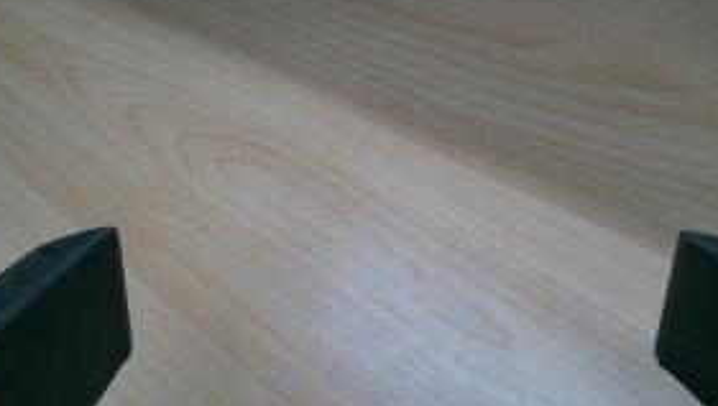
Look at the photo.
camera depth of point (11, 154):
125 mm.
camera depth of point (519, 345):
88 mm.
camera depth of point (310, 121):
131 mm.
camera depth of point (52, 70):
151 mm.
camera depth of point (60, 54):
157 mm.
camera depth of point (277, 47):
156 mm.
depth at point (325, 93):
139 mm.
